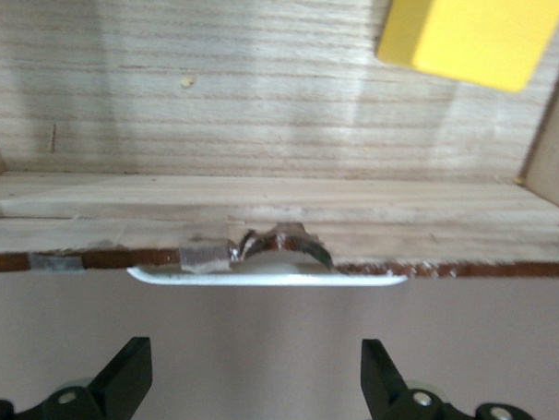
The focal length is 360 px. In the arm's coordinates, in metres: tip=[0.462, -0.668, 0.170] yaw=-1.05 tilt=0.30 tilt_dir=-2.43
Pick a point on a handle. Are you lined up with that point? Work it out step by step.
Handle: at (267, 276)
Where the gripper would land: (254, 277)
Gap right in the picture ≈ 0.007 m
Gap up in the picture ≈ 0.028 m
Picture right, in the arm's axes = (cos(yaw), sin(yaw)) = (cos(-1.05), sin(-1.05)) = (0.498, -0.867)
Picture up, in the arm's axes = (-sin(yaw), cos(yaw)) = (0.867, 0.498)
Move = gap right · picture right + gap up · picture up = 0.007 · (0.498, -0.867) + 0.028 · (0.867, 0.498) = (0.028, 0.008) m
Goal = tip + move = (0.462, -0.668) + (0.028, 0.008) = (0.490, -0.660) m
Length of the move = √(0.028² + 0.008²) = 0.029 m
Lined up (within 0.02 m)? 0.029 ≥ 0.02, so no
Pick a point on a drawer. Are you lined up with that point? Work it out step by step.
Drawer: at (256, 198)
Where the gripper would land: (254, 277)
Gap right in the picture ≈ 0.003 m
Gap up in the picture ≈ 0.064 m
Picture right, in the arm's axes = (cos(yaw), sin(yaw)) = (cos(-1.05), sin(-1.05)) = (0.498, -0.867)
Picture up, in the arm's axes = (-sin(yaw), cos(yaw)) = (0.867, 0.498)
Move = gap right · picture right + gap up · picture up = 0.003 · (0.498, -0.867) + 0.064 · (0.867, 0.498) = (0.057, 0.029) m
Goal = tip + move = (0.462, -0.668) + (0.057, 0.029) = (0.519, -0.639) m
Length of the move = √(0.057² + 0.029²) = 0.064 m
Lined up (within 0.02 m)? 0.064 ≥ 0.02, so no
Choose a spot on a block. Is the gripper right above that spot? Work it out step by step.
Block: at (468, 42)
Where the gripper would land: (254, 277)
Gap right in the picture ≈ 0.089 m
Gap up in the picture ≈ 0.132 m
Picture right, in the arm's axes = (cos(yaw), sin(yaw)) = (cos(-1.05), sin(-1.05)) = (0.498, -0.867)
Picture up, in the arm's axes = (-sin(yaw), cos(yaw)) = (0.867, 0.498)
Move = gap right · picture right + gap up · picture up = 0.089 · (0.498, -0.867) + 0.132 · (0.867, 0.498) = (0.159, -0.011) m
Goal = tip + move = (0.462, -0.668) + (0.159, -0.011) = (0.621, -0.679) m
Length of the move = √(0.159² + (-0.011)²) = 0.159 m
Lined up (within 0.02 m)? 0.159 ≥ 0.02, so no
